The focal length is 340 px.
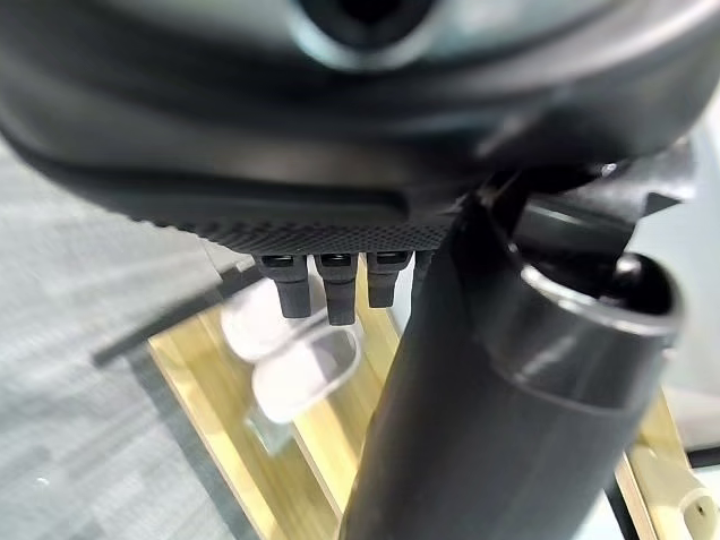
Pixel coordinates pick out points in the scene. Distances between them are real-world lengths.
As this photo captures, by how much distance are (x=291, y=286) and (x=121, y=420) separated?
2.055ft

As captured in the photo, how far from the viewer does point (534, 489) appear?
0.199 ft

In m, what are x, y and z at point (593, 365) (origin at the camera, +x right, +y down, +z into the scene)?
(0.036, 0.015, 0.052)

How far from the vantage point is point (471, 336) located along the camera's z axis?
5.9 centimetres

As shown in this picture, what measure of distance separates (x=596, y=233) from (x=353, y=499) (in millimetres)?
87

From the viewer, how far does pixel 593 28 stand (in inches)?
1.66

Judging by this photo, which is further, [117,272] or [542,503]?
[117,272]

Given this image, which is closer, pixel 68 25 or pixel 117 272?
pixel 68 25

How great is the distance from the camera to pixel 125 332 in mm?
615

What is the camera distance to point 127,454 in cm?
58.3

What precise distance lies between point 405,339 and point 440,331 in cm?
1.4

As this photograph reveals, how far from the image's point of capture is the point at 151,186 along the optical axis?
6.0 cm

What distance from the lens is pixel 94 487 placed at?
542 mm

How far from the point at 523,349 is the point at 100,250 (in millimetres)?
732

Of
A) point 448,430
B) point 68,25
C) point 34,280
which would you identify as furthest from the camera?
point 34,280

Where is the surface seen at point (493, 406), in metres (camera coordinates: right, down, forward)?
(0.023, 0.024, 0.059)

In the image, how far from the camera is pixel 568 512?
6.3 centimetres

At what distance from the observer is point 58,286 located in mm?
565

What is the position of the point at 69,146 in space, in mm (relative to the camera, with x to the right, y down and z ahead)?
(-44, -19, 55)

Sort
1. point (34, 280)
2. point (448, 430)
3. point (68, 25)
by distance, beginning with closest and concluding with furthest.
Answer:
point (68, 25), point (448, 430), point (34, 280)

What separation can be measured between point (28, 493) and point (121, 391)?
0.17 meters

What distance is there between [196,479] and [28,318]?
39.2 centimetres

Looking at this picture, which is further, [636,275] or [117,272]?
[117,272]
